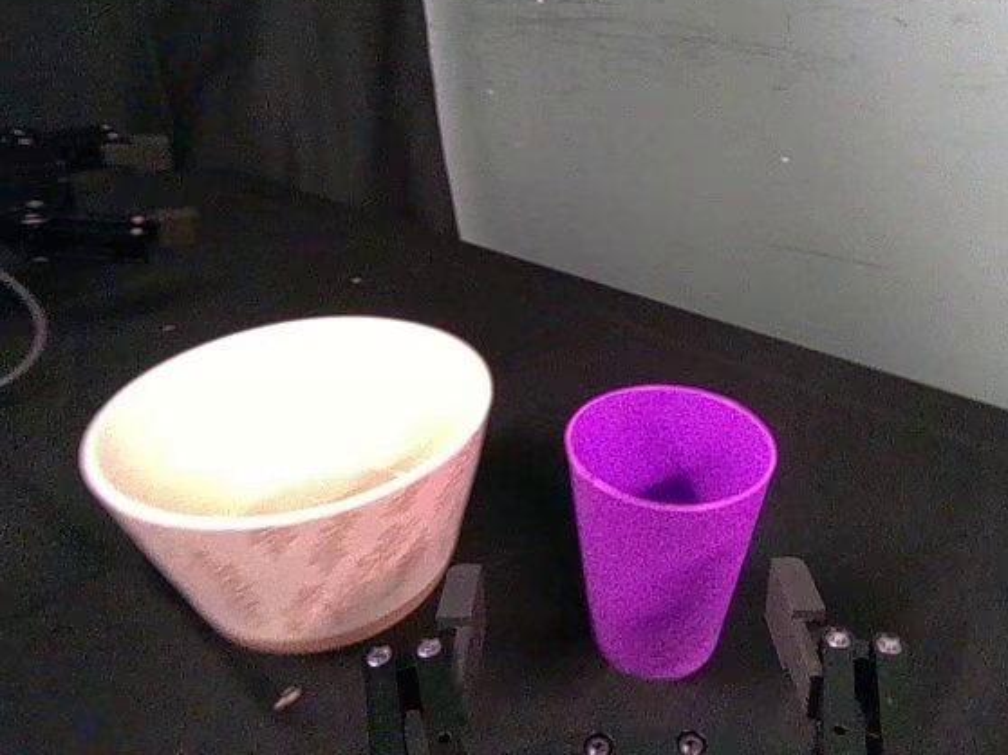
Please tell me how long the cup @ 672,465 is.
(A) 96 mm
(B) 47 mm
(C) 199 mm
A
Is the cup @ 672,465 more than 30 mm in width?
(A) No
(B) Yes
B
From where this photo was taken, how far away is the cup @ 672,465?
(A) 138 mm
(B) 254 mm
B
